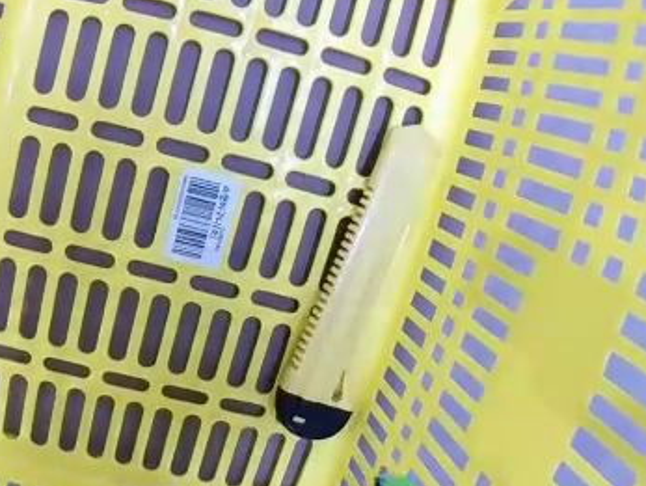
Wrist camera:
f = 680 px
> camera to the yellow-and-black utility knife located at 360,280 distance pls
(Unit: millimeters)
The camera is 285 millimeters from the yellow-and-black utility knife located at 360,280.
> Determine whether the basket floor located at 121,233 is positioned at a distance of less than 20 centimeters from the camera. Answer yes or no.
no
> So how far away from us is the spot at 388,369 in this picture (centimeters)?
It's roughly 29.5 centimeters from the lens.
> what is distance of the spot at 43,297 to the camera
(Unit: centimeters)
Somewhere near 27.3 centimeters.
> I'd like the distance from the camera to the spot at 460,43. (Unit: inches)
About 11.1 inches from the camera.
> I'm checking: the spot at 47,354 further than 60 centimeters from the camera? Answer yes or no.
no
